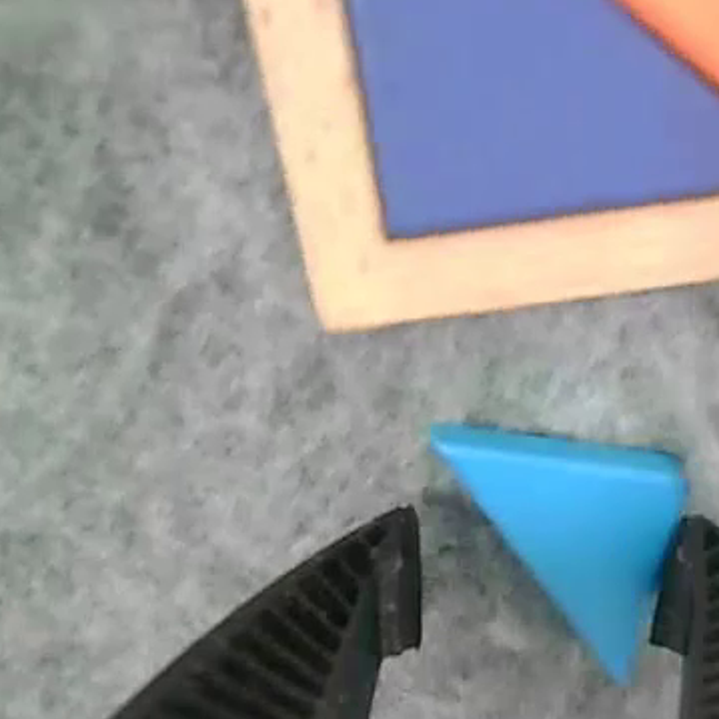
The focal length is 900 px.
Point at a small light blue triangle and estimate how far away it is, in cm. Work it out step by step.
Location: (575, 525)
Edges: (524, 566), (667, 452)
Apparent size = √((667 − 524)² + (566 − 452)²) = 183 px
Physical size ≈ 2.4 cm
Depth = focal length × physical size / apparent size = 900 × 2.4 / 183 = 11.8 cm
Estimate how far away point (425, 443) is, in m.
0.123
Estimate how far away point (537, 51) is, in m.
0.099
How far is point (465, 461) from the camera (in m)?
0.115
